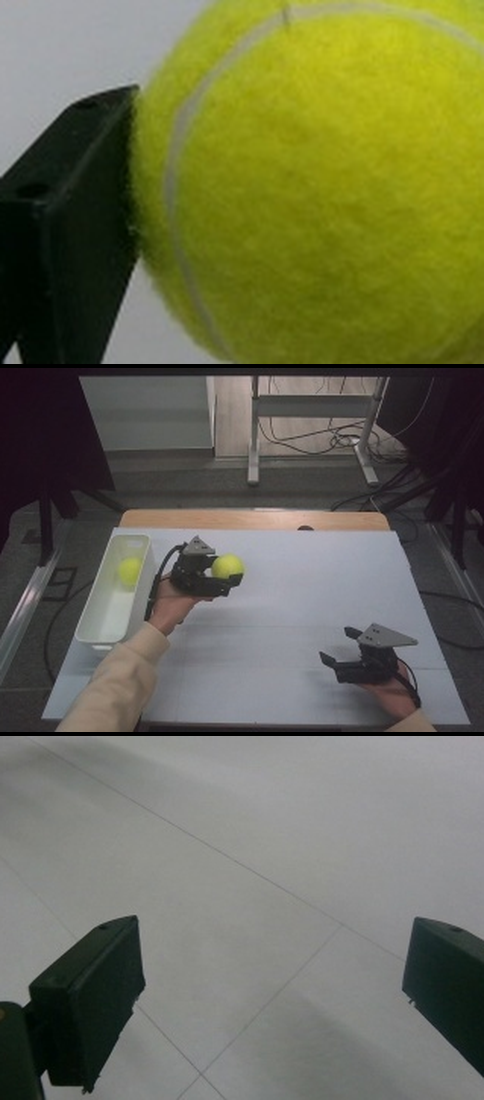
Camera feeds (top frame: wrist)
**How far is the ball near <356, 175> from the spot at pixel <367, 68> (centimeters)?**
1.4 centimeters

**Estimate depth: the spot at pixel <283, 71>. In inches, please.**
3.1 inches

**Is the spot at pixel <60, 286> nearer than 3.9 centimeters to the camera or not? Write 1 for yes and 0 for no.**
0

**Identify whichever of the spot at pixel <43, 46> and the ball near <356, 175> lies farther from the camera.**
The spot at pixel <43, 46>

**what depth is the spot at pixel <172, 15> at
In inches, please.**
12.7 inches

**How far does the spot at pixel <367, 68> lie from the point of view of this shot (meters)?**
0.078 meters

